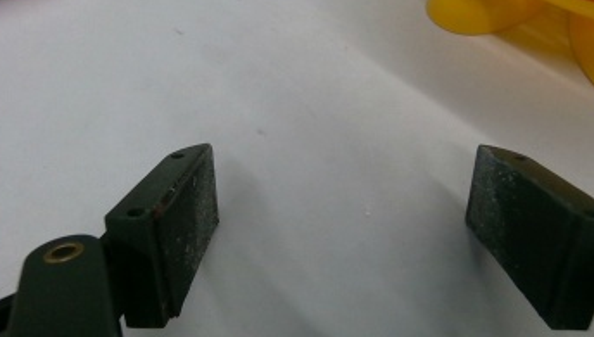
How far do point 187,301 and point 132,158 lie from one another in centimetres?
4.2

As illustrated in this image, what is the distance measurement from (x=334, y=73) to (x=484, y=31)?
5.7 cm

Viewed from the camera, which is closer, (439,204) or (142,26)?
(439,204)

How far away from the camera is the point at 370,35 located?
0.440 ft

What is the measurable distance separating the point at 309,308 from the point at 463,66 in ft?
0.310

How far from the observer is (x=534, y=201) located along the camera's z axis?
6.9 centimetres

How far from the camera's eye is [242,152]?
0.376ft

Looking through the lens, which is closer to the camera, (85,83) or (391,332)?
(391,332)

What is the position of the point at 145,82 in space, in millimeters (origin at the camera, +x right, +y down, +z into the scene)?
(-51, -29, 128)

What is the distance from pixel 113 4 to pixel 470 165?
0.466 ft

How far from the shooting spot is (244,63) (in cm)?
13.0

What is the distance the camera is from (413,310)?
9.3cm

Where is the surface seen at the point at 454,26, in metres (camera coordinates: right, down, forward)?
(0.057, -0.051, 0.131)

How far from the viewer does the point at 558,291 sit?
6.4 centimetres

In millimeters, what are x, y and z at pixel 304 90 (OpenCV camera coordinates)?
(3, -26, 124)

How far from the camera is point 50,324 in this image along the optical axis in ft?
0.157

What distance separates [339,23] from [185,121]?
6.7 centimetres

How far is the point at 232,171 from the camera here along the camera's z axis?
4.41 inches

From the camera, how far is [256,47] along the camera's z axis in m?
0.133

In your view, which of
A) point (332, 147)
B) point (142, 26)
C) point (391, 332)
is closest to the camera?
point (391, 332)

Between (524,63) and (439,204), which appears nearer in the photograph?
(439,204)

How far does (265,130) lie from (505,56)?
8.9 centimetres

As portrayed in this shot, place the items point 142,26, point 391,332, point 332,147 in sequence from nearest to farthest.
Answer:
point 391,332 → point 332,147 → point 142,26
